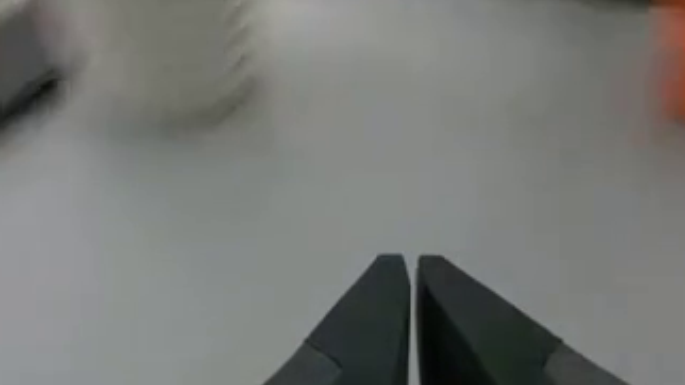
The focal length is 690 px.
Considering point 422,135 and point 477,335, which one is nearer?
point 477,335

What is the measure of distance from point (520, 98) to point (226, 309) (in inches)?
10.83

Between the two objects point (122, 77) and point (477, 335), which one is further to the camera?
point (122, 77)

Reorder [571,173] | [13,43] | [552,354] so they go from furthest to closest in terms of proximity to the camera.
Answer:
[13,43], [571,173], [552,354]

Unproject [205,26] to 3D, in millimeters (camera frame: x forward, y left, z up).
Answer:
(439, 88, 107)

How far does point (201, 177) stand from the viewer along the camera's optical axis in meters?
0.419

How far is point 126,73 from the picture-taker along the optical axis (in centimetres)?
47.1

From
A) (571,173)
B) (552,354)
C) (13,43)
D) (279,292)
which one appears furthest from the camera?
(13,43)

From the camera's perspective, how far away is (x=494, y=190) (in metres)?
0.419

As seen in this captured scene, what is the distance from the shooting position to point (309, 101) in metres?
0.489

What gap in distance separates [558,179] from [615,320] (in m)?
0.111

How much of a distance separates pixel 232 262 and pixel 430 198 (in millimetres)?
123

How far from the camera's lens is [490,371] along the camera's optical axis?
2.72 inches

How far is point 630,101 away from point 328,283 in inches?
11.36

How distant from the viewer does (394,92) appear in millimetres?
500

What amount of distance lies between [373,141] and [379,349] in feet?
1.264

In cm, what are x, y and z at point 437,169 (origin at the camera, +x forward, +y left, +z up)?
(43.2, -5.9, 1.5)

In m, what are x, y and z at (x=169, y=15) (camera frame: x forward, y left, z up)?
(0.434, 0.110, 0.112)

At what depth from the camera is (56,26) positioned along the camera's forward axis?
21.76 inches

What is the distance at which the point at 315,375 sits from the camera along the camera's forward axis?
0.223ft

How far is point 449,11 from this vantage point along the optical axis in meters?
0.610

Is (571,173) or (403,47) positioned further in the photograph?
(403,47)
